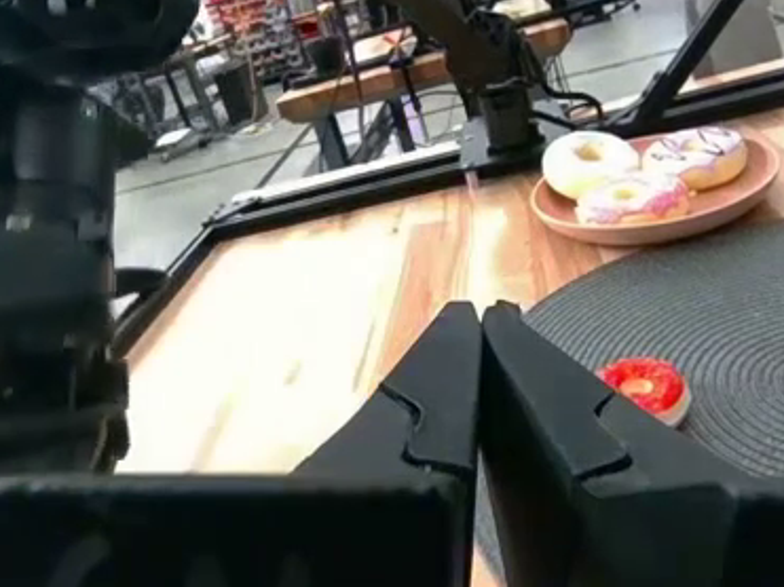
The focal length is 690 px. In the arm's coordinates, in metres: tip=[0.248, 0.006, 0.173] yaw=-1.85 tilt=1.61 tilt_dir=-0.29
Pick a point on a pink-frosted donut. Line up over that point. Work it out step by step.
Pink-frosted donut: at (637, 197)
Going straight down, the gripper lands: below the image
Offset right in the image ≈ 0.120 m
Offset up in the image ≈ 0.405 m
Image right, in the arm's axes = (cos(yaw), sin(yaw)) = (cos(-1.85), sin(-1.85)) = (-0.276, -0.961)
Image up, in the arm's axes = (-sin(yaw), cos(yaw)) = (0.961, -0.276)
Move = offset right × image right + offset up × image up = 0.120 × (-0.276, -0.961) + 0.405 × (0.961, -0.276) = (0.356, -0.227) m
Goal = tip + move = (0.248, 0.006) + (0.356, -0.227) = (0.604, -0.221) m
Distance to move = √(0.356² + (-0.227)²) = 0.422 m
Lined up before moving (within 0.02 m)? 0.422 ≥ 0.02, so no
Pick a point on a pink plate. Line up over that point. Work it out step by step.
Pink plate: at (721, 203)
Going straight down, the gripper lands: below the image
Offset right in the image ≈ 0.175 m
Offset up in the image ≈ 0.389 m
Image right, in the arm's axes = (cos(yaw), sin(yaw)) = (cos(-1.85), sin(-1.85)) = (-0.276, -0.961)
Image up, in the arm's axes = (-sin(yaw), cos(yaw)) = (0.961, -0.276)
Move = offset right × image right + offset up × image up = 0.175 × (-0.276, -0.961) + 0.389 × (0.961, -0.276) = (0.326, -0.276) m
Goal = tip + move = (0.248, 0.006) + (0.326, -0.276) = (0.574, -0.270) m
Distance to move = √(0.326² + (-0.276)²) = 0.427 m
Lined up before moving (within 0.02 m)? 0.427 ≥ 0.02, so no
